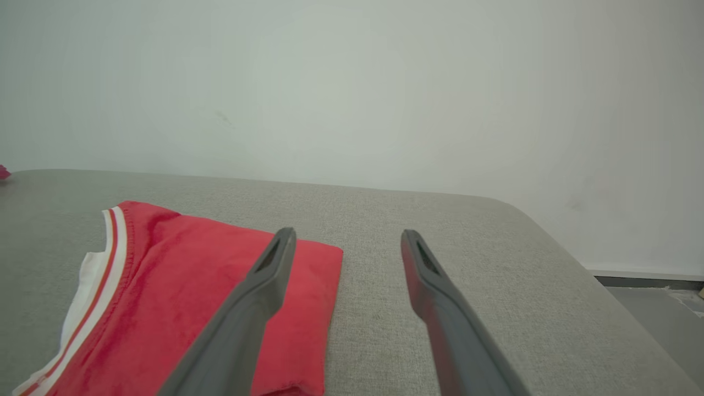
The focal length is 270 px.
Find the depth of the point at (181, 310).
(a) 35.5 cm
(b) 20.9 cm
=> (b) 20.9 cm
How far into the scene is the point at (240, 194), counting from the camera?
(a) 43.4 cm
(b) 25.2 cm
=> (a) 43.4 cm
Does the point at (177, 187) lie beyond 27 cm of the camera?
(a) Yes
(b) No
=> (a) Yes
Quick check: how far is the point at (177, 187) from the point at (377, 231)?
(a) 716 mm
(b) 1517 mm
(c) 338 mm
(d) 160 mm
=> (c) 338 mm
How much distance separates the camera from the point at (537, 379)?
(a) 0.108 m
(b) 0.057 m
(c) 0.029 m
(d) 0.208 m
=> (d) 0.208 m
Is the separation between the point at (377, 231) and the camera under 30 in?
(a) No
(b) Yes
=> (b) Yes
